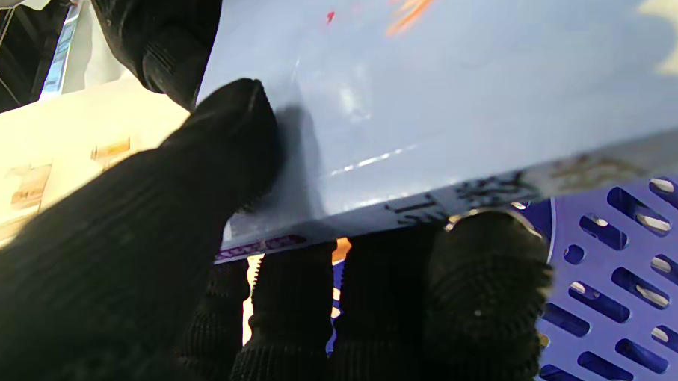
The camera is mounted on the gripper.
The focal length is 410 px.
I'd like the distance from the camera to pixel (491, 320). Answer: 8.4 cm
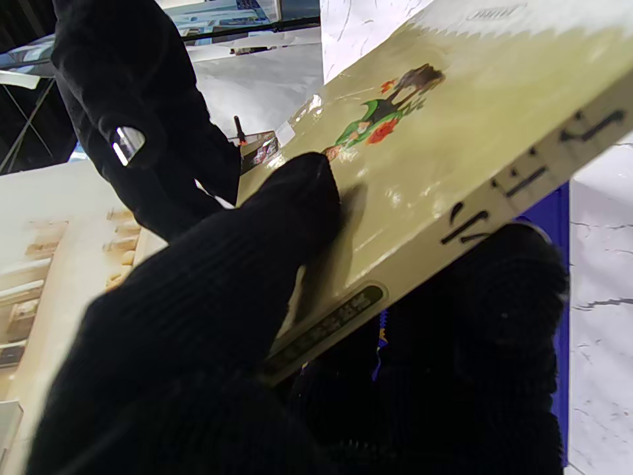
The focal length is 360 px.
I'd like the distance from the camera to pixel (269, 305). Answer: 7.0 cm
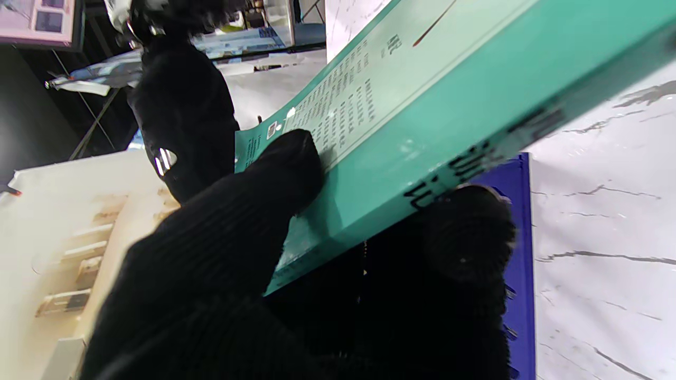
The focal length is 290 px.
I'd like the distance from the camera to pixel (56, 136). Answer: 329.6 cm
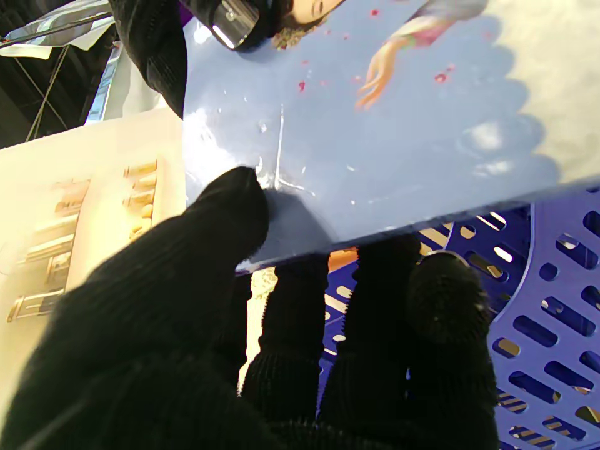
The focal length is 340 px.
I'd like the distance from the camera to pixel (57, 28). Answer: 141.1 cm
